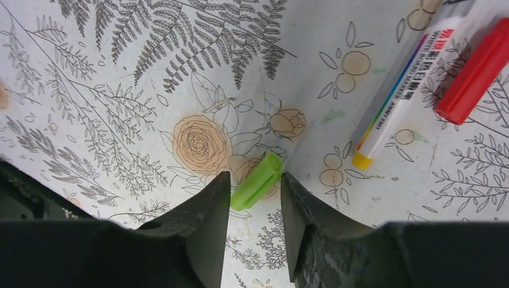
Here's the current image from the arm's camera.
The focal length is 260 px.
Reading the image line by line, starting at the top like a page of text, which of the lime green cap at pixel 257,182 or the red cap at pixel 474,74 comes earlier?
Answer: The red cap
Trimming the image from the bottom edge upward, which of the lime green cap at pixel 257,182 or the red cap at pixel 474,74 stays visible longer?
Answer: The red cap
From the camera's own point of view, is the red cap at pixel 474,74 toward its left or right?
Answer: Right
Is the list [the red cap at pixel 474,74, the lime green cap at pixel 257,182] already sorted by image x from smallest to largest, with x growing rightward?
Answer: No
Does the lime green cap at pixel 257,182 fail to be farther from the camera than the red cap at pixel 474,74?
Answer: No
